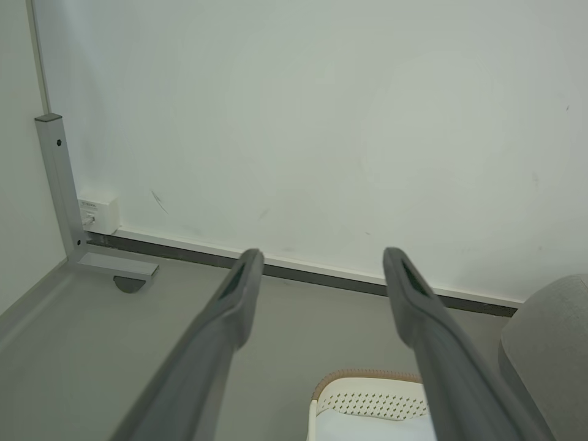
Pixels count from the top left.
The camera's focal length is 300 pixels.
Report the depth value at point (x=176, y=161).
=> 72.6 cm
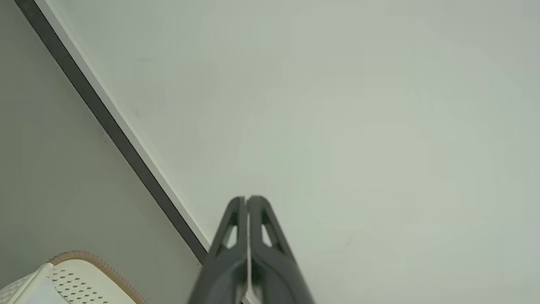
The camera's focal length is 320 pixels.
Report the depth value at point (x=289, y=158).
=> 76.0 cm
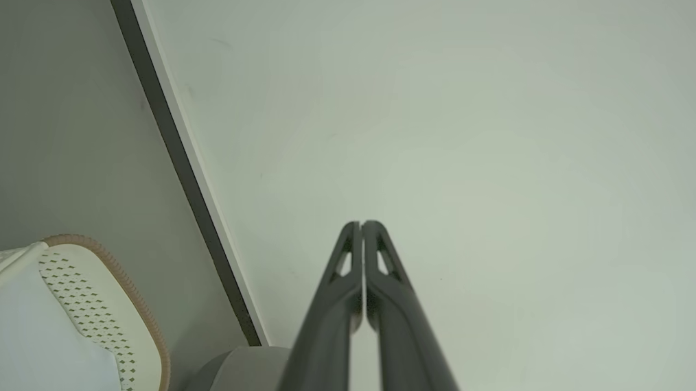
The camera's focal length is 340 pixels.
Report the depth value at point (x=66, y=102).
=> 53.0 cm
